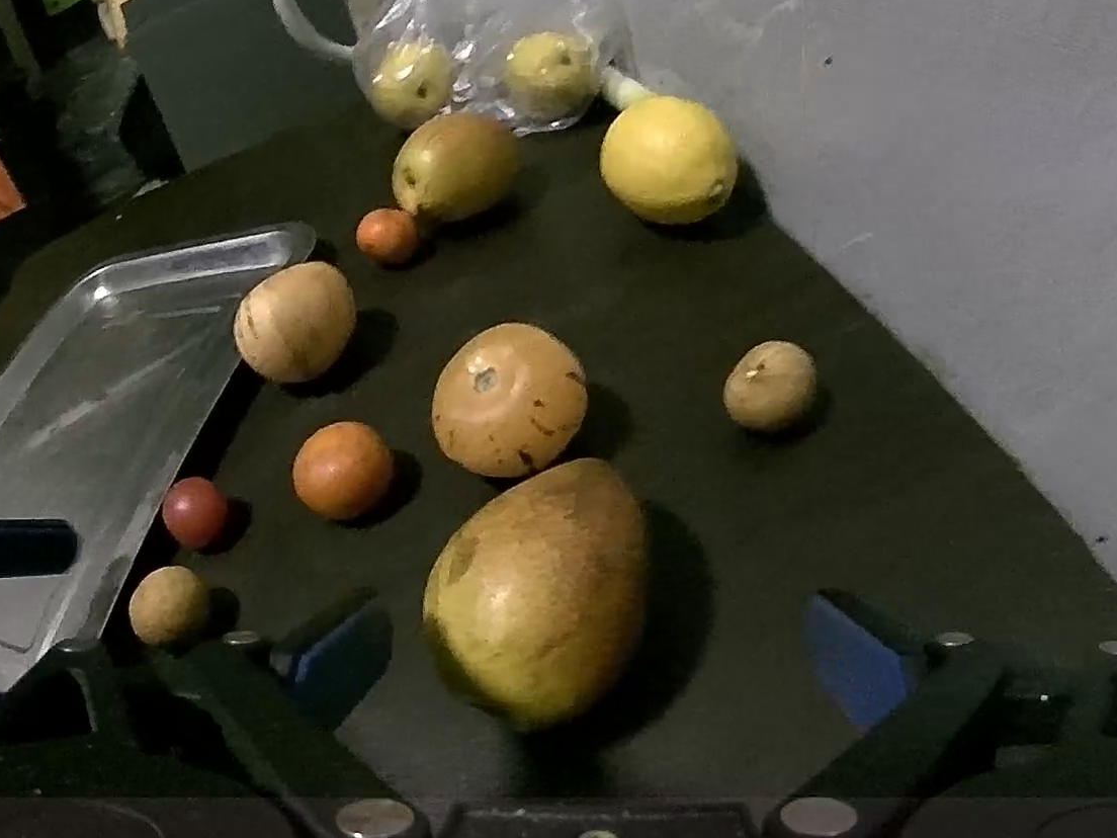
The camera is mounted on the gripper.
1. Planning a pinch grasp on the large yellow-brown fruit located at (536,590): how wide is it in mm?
That'd be about 55 millimetres.
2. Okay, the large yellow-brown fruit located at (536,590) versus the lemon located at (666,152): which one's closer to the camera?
The large yellow-brown fruit is closer.
